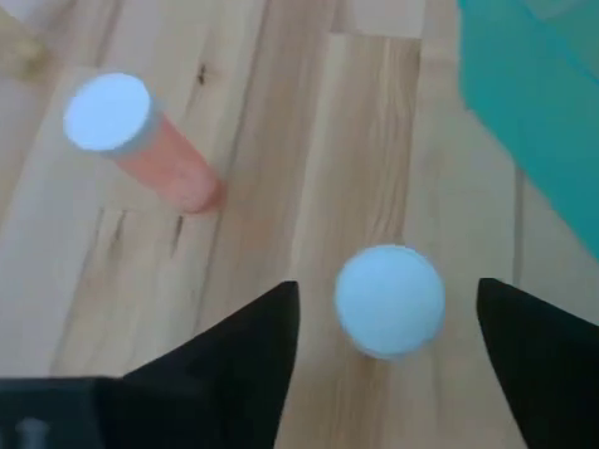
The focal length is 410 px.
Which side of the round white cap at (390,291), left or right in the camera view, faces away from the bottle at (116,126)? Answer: right
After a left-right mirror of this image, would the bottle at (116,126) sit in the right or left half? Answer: right
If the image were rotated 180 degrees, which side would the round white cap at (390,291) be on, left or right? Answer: left
